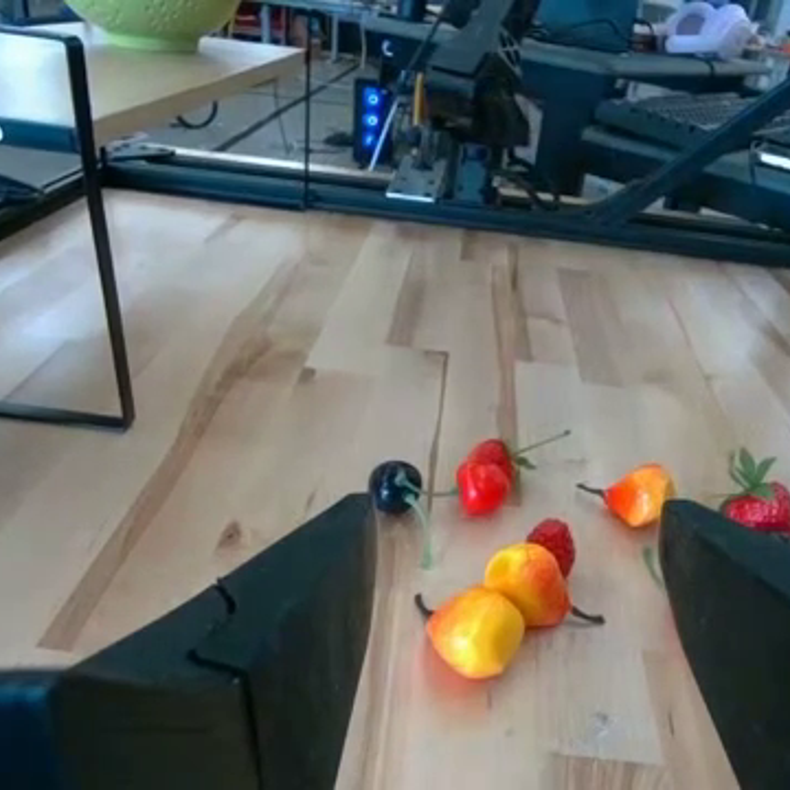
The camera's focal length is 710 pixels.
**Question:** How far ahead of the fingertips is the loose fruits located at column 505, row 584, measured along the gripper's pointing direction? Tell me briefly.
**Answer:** About 13.7 cm.

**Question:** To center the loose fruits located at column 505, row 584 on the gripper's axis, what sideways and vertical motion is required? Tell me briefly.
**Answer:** Go 0.8 cm right and 10.5 cm down.

